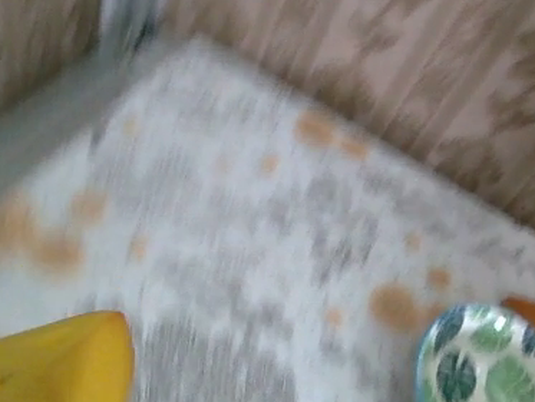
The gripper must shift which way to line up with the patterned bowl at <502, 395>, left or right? Right
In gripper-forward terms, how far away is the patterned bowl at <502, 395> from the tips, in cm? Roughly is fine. 20 cm
